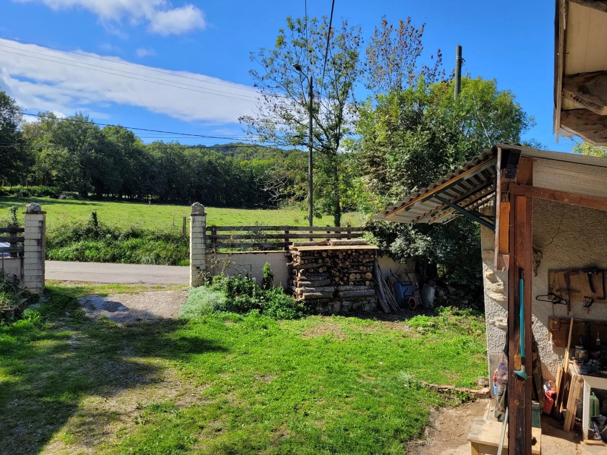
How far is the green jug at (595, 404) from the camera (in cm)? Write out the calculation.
Endpoints: (594, 392), (594, 416)
Actual span ≈ 24.8 cm
Span in pixels = 416 − 392 = 24 px
Focal length ≈ 390 px
Distance from the camera = focal length × actual span / span in pixels = 390 × 24.8 / 24 = 403.0 cm
